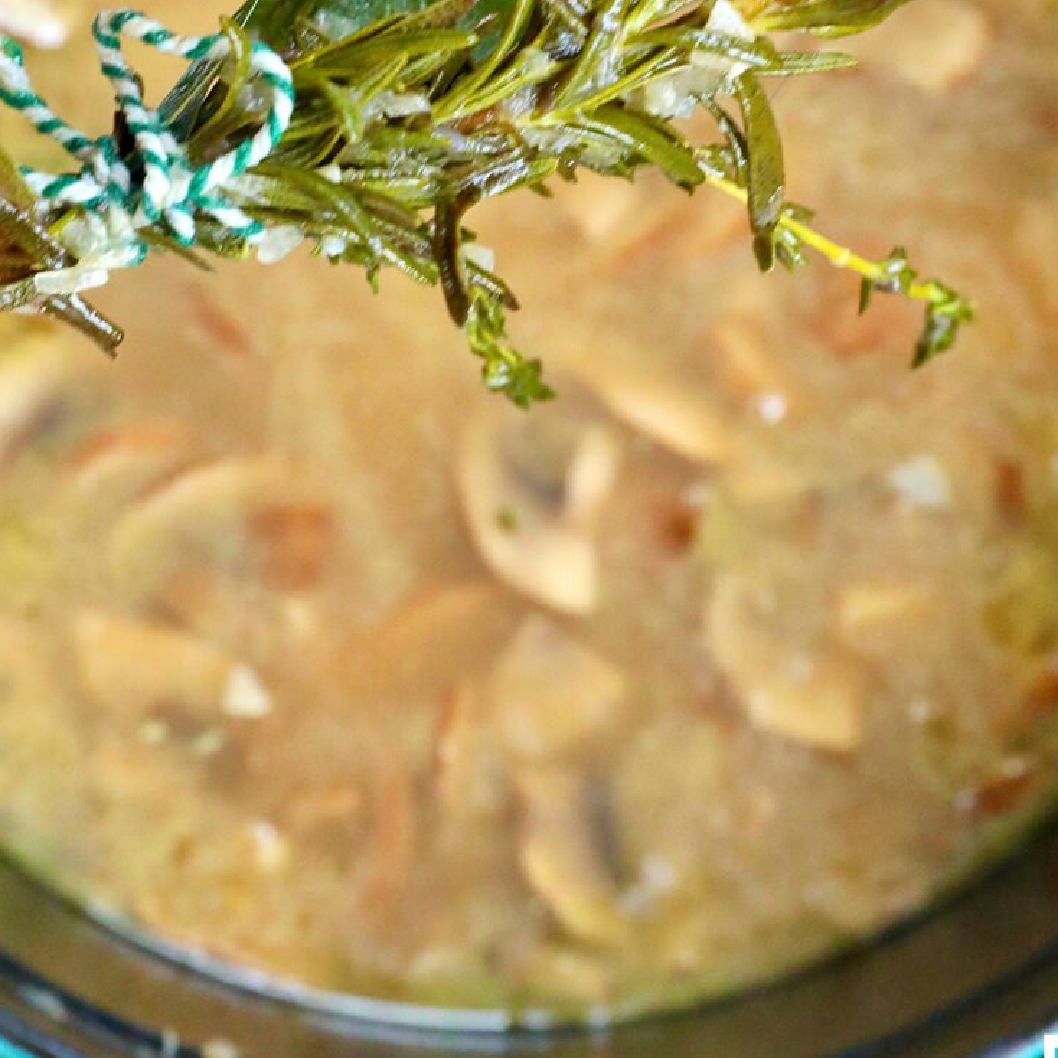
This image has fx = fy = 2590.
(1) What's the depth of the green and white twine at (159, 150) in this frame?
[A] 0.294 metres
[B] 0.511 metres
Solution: [A]
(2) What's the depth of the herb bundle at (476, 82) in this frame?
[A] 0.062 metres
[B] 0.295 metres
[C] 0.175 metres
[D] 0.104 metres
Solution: [B]
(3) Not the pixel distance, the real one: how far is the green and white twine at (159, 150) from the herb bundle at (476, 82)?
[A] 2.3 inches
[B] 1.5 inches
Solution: [B]
